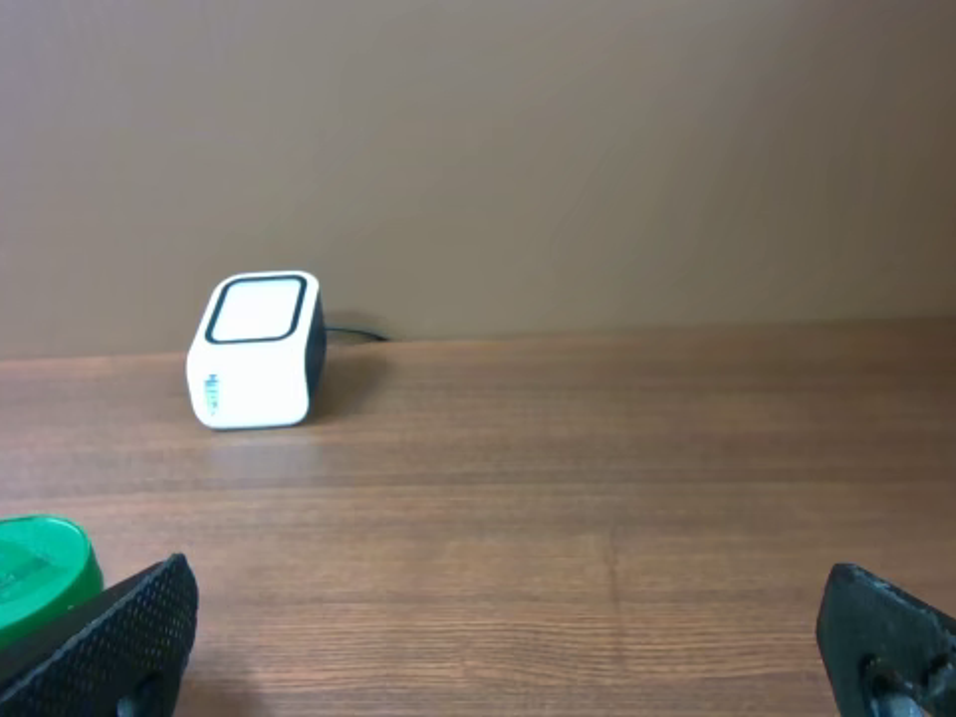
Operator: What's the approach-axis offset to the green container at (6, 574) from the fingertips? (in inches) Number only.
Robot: 4.6
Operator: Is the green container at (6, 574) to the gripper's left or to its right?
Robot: left
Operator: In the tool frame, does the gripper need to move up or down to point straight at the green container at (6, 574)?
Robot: down
